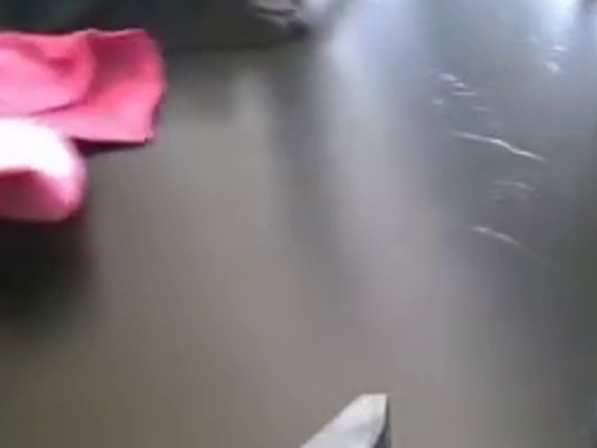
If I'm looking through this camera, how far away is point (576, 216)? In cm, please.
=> 33.3 cm
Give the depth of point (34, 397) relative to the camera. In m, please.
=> 0.321 m
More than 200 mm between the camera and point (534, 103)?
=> yep
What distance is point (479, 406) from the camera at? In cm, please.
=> 27.6 cm
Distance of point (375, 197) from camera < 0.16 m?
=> nope
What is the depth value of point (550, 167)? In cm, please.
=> 35.9 cm
